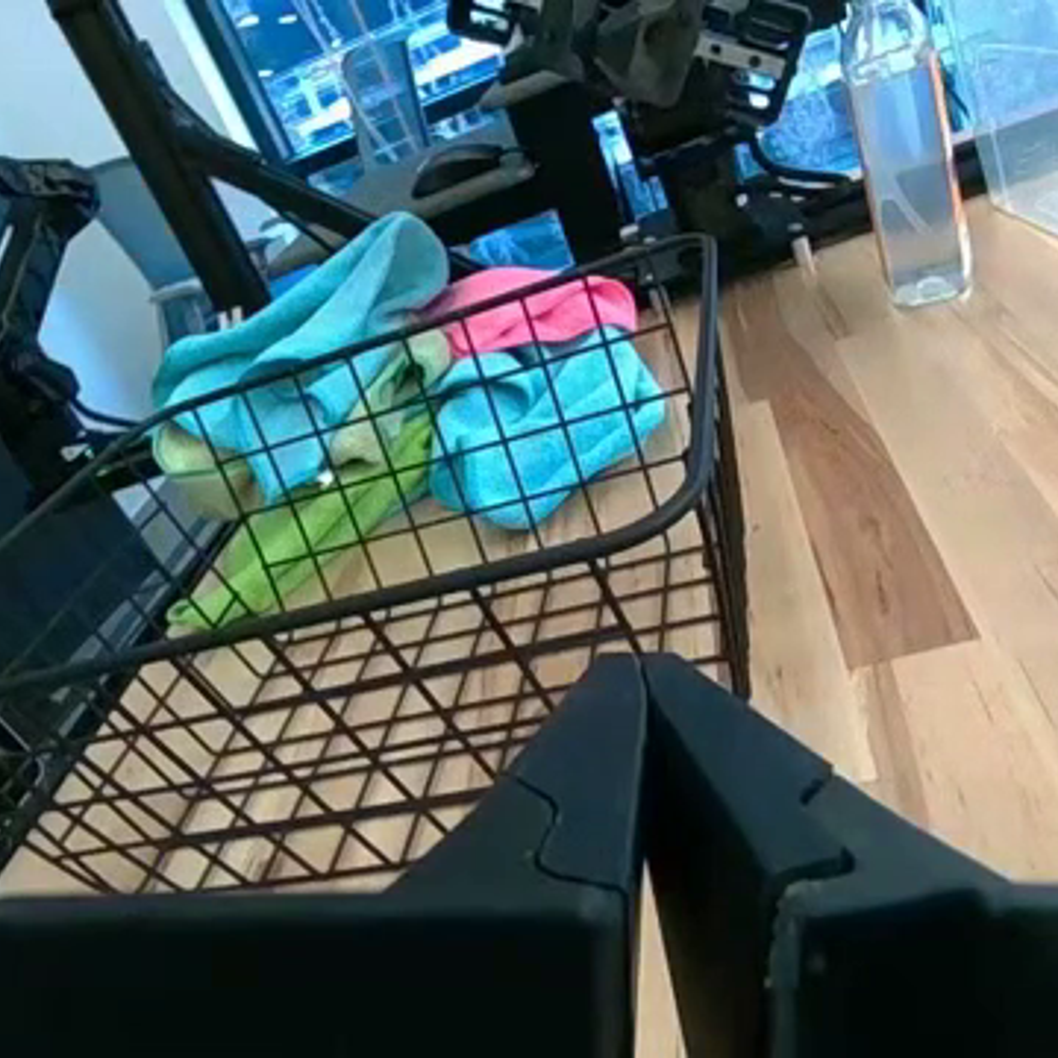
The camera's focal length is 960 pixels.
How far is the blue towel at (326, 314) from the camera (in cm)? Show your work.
Real span ≈ 16.8 cm
Opposite edges: (216, 445), (409, 216)
Apparent span = √((409 - 216)² + (445 - 216)²) = 299 px
Distance = focal length × real span / apparent span = 960 × 16.8 / 299 = 53.9 cm
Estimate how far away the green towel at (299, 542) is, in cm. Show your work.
Real span ≈ 16.6 cm
Opposite edges: (171, 621), (427, 464)
Apparent span = √((427 - 171)² + (621 - 464)²) = 300 px
Distance = focal length × real span / apparent span = 960 × 16.6 / 300 = 53.1 cm
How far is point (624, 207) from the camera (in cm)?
114.7
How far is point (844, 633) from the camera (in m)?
0.340
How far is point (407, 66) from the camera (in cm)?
321.5
